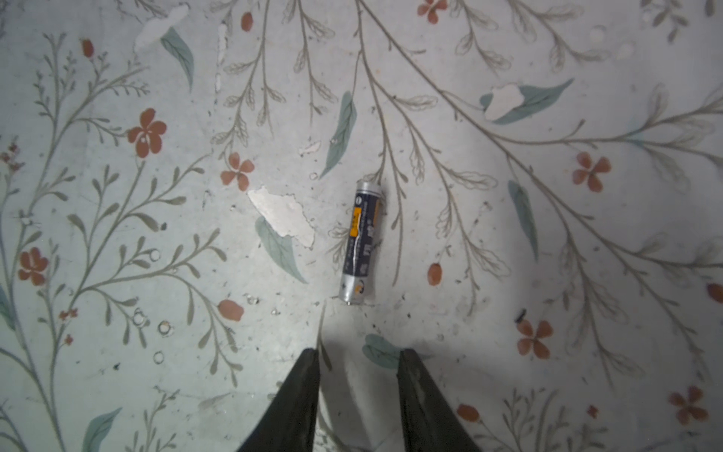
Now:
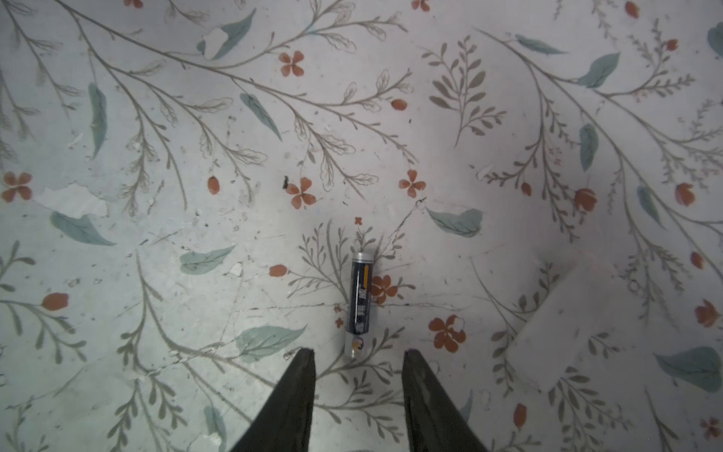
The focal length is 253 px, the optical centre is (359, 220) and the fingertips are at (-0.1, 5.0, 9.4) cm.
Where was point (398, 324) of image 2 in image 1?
out of view
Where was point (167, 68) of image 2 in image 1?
[436, 110]
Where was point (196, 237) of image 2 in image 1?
[393, 323]
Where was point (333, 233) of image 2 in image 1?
[552, 408]
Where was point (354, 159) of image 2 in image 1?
[621, 331]
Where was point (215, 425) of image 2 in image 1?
out of view
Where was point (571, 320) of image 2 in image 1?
out of view
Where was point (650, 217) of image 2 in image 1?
out of view
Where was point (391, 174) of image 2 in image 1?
[664, 377]
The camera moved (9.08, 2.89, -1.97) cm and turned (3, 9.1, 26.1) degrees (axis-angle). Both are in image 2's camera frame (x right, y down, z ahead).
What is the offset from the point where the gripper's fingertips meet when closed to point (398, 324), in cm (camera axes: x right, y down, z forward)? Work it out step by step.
In image 1: out of view, so can't triangulate
Estimated depth: about 11.9 cm
Right of the camera: about 1.9 cm
Down from the camera: about 4.6 cm
From the fingertips = (right, down, depth) - fingertips = (1.9, 4.6, 11.9) - (-0.1, 5.0, 9.4) = (2.0, -0.4, 2.5) cm
Between the fingers? no
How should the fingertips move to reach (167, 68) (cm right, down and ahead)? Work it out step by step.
In image 1: (436, 110)
Lens distortion: small
Corrected for the turn = (436, 110) rotated by (-3, -9.1, -26.1) degrees = (344, 114)
Disparity in x = 344 - 167 = 177 px
Pixels from centre = 344 - 359 = -15 px
Depth = (focal length * move right - pixels from centre * move ahead) / disparity = (253 * 9.08 - (-15) * (-1.97)) / 177 = (2297.24 - 29.55) / 177 = 2267.69 / 177 = 12.8 cm
Right of the camera: about -9.8 cm
Down from the camera: about -7.2 cm
From the fingertips = (right, down, depth) - fingertips = (-9.8, -7.2, 12.8) - (-0.1, 5.0, 9.4) = (-9.7, -12.2, 3.4) cm
Between the fingers? no
